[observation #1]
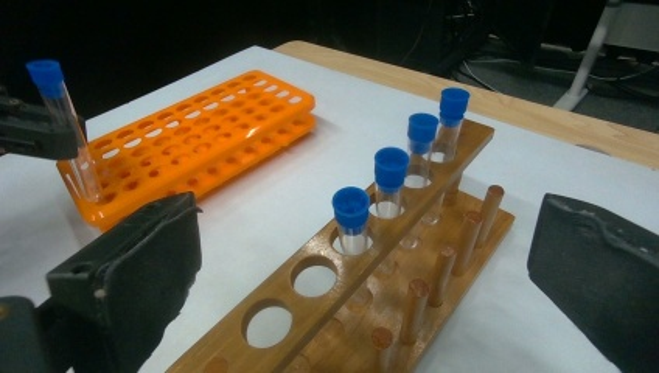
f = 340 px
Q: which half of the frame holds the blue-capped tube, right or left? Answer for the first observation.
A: left
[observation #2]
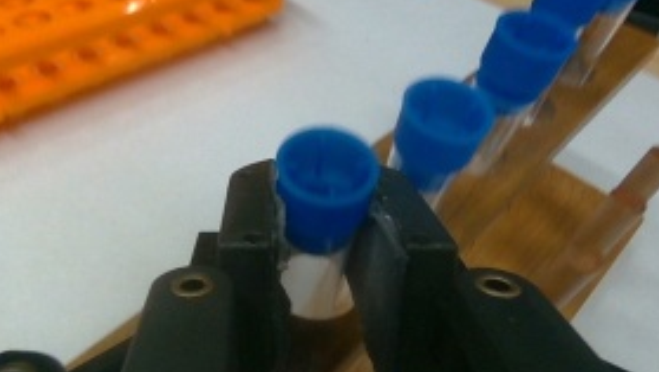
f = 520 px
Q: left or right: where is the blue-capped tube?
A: right
